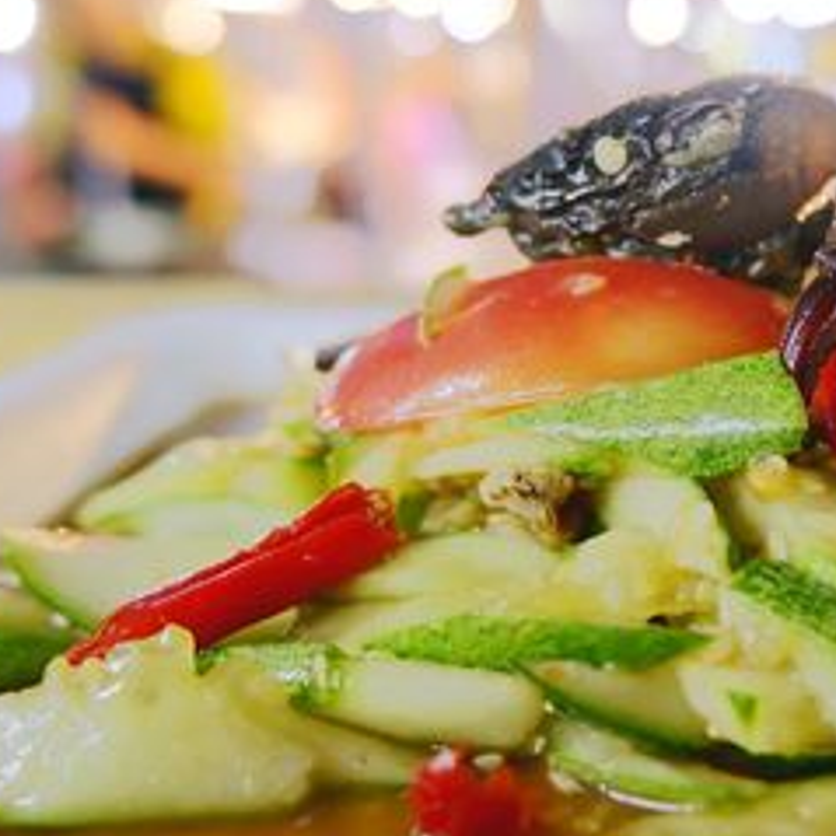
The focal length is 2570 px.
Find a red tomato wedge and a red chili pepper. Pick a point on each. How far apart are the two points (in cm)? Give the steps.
Red tomato wedge: at (547, 341), depth: about 31.3 cm
Red chili pepper: at (260, 575), depth: about 29.3 cm
Difference in the image plane: about 4.1 cm
Depth difference = 31.3 - 29.3 = 2.0 cm
Total distance = sqrt(difference in the image plane^2 + depth difference^2) = sqrt(4.1^2 + 2.0^2) = 4.6 cm
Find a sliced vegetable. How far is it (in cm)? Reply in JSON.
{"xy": [117, 743], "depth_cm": 27.0}
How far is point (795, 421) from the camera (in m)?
0.288
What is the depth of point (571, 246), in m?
0.328
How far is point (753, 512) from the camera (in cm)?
29.1
